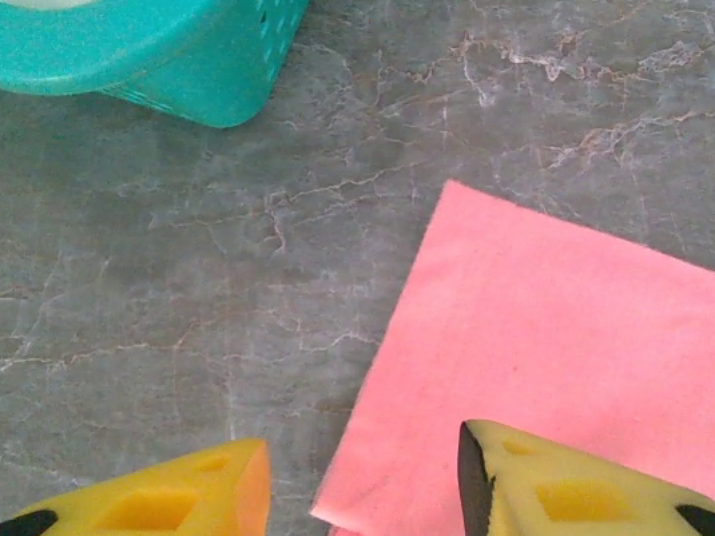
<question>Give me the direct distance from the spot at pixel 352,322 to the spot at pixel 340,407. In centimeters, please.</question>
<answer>2.7 cm</answer>
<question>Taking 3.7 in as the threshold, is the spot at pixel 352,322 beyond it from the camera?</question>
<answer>Yes</answer>
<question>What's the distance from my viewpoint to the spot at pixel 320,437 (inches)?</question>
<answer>6.6 in</answer>
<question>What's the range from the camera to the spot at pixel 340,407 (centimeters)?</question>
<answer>16.8 cm</answer>
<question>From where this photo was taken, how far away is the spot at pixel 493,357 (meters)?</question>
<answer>0.166 m</answer>
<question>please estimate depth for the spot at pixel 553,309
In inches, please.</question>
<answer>6.5 in</answer>
